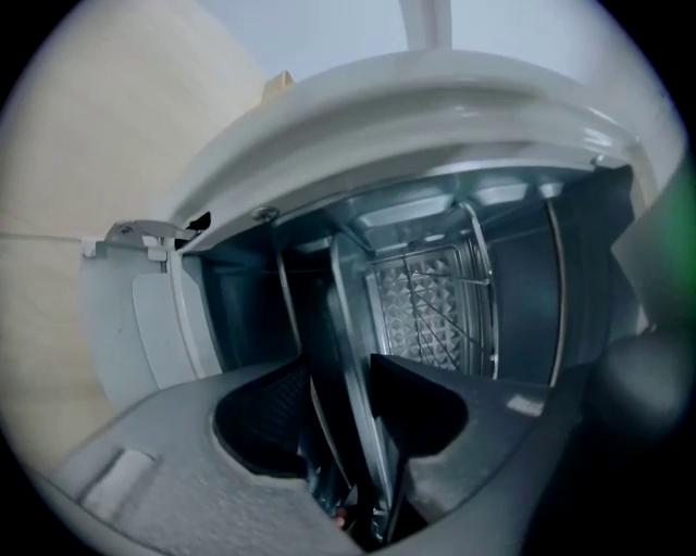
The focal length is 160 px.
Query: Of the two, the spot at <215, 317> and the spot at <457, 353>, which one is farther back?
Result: spot at <457, 353>
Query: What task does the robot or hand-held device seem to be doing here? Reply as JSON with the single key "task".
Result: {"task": "reaching into a toaster oven"}
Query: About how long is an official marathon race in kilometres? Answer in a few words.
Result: About 42 kilometres
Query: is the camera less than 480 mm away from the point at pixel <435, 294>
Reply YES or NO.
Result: YES
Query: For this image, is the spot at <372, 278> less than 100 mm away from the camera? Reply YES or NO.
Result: NO
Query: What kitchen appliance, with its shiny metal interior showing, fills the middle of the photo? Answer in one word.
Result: Oven
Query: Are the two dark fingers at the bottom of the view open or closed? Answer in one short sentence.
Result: The fingers are open, with a gap between them.
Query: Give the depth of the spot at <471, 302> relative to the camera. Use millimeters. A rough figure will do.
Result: 229
